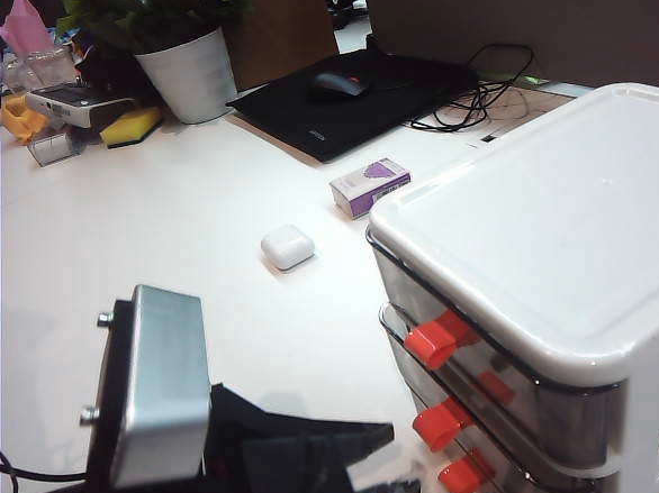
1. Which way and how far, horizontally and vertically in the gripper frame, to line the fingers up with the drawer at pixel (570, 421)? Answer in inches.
2.8 inches to the right, 1.8 inches down
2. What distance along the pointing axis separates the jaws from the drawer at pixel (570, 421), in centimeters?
roughly 4.8 centimeters
